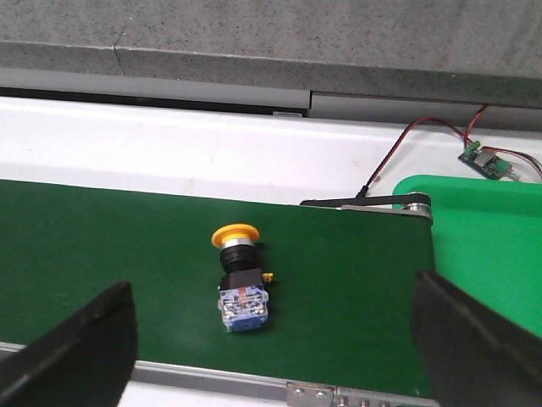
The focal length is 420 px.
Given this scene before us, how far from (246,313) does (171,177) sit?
0.767 feet

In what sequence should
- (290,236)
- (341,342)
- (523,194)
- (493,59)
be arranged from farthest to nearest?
1. (493,59)
2. (523,194)
3. (290,236)
4. (341,342)

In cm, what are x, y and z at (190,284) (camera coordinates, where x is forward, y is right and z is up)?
(33.5, -6.3, -7.3)

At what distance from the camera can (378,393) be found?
28.2 centimetres

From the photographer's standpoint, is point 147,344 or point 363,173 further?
point 363,173

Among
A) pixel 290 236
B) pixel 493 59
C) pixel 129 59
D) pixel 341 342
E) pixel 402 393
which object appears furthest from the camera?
pixel 129 59

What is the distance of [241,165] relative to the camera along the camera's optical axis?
19.35 inches

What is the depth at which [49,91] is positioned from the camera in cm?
57.0

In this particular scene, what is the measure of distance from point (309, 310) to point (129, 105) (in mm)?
386

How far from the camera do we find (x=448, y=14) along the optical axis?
50.4 cm

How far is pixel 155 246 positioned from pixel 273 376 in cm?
14.4

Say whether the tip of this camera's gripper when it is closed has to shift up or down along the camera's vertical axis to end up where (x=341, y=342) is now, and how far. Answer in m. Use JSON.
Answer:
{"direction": "down", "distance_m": 0.076}

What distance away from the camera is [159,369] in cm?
30.1

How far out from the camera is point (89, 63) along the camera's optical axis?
49.6 cm

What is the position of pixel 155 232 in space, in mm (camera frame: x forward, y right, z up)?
(362, -98, -34)

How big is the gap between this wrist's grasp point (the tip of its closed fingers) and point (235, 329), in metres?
0.203

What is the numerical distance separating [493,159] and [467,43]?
0.133 metres

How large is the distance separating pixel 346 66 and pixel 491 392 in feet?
1.371

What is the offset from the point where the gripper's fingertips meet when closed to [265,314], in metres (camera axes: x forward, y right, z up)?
(0.184, -0.005, -0.055)

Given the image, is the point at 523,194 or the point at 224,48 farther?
the point at 224,48

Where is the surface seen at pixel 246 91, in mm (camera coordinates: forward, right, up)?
(528, -27, 130)

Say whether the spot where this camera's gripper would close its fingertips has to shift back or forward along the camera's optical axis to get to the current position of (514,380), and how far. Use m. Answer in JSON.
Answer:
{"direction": "back", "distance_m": 0.047}

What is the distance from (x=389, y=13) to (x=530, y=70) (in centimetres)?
16.9

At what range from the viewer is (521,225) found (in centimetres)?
43.1

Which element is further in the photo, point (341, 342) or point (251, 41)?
point (251, 41)

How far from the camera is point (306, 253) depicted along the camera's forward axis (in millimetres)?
347

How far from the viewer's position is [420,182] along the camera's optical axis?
1.417 ft
